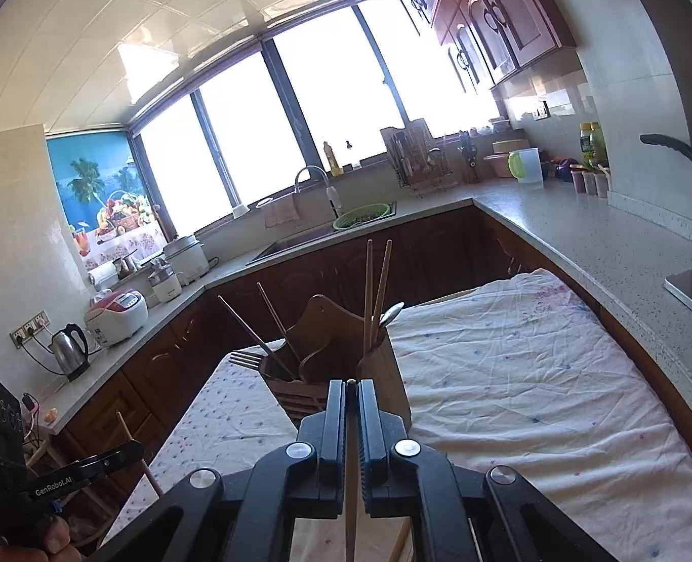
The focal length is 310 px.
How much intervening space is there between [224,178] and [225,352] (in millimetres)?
1278

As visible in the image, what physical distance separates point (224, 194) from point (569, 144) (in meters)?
2.201

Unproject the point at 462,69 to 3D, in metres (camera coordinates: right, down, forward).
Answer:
(0.621, -1.161, 1.319)

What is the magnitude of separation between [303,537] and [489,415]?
0.827 ft

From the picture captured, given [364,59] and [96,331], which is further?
[364,59]

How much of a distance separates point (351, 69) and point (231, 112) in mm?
898

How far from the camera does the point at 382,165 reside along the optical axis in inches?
68.44

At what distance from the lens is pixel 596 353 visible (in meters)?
0.313

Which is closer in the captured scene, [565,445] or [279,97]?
[565,445]

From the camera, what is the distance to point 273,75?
5.826ft

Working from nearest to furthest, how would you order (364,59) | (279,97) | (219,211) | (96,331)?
(96,331)
(364,59)
(279,97)
(219,211)

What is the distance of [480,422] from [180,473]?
1.485ft

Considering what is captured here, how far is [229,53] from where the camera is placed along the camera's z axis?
1692 millimetres

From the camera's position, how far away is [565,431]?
0.243 m

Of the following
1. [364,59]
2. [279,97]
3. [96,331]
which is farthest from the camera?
[279,97]

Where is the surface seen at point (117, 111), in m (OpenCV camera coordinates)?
(-1.771, -1.383, 1.675)

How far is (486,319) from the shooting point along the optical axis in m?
0.495

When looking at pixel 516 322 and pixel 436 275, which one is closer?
pixel 516 322

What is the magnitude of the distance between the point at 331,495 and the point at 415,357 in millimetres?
435

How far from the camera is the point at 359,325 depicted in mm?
329

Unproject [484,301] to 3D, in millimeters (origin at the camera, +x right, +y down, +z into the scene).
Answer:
(257, 34, 538)

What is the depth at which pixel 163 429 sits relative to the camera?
104.6cm

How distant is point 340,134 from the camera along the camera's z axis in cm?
188.2
